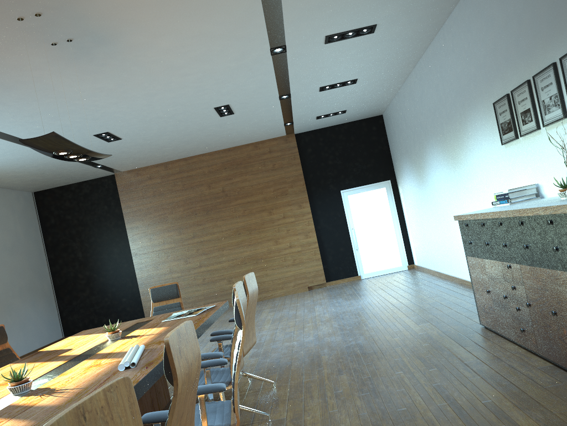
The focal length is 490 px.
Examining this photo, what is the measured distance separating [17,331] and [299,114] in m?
7.38

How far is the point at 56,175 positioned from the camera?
1062 centimetres

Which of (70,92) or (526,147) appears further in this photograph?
(70,92)

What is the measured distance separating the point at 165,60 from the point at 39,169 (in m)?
5.37

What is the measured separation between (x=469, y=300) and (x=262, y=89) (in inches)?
173

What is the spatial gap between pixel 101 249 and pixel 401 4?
29.7ft

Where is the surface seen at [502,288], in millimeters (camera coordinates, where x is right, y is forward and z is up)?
(1997, 4473, -482)

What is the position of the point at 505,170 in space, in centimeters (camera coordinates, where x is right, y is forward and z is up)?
(254, 562, 74)

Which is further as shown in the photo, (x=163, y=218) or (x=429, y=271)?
(x=163, y=218)

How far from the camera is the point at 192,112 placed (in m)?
8.12

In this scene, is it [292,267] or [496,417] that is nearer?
[496,417]

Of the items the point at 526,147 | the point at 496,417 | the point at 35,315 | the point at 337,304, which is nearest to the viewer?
the point at 496,417

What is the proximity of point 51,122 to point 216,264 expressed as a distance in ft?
17.9

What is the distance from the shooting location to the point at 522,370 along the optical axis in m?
3.81

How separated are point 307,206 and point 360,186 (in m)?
1.37

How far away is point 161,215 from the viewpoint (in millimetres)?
11752

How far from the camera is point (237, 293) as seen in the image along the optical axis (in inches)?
120

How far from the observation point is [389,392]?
3.95 metres

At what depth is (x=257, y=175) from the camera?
11646 mm

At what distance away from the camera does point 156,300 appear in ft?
20.5

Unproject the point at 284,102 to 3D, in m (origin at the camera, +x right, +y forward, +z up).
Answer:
(0.02, 8.76, 2.37)

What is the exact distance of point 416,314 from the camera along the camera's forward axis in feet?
21.7

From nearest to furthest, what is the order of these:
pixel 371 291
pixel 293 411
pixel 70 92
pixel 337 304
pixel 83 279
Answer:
pixel 293 411
pixel 70 92
pixel 337 304
pixel 371 291
pixel 83 279
